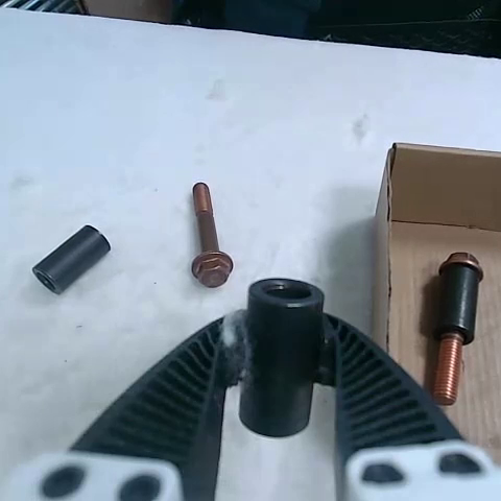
In the image, to move the loose sleeve seen at (71, 259) to the black sleeve seen at (278, 360), is the direction down or up? -> down
If you use the loose sleeve seen at (71, 259) as a reference, is the black sleeve seen at (278, 360) on the left or the right in the photo? -> right
Is the width of the black sleeve seen at (278, 360) small enough for fingers that open to 4.5 cm? (yes/no) -> Yes
Okay, so there's the black sleeve seen at (278, 360). Is the loose sleeve seen at (71, 259) farther from the camera than that, or closer? -> farther
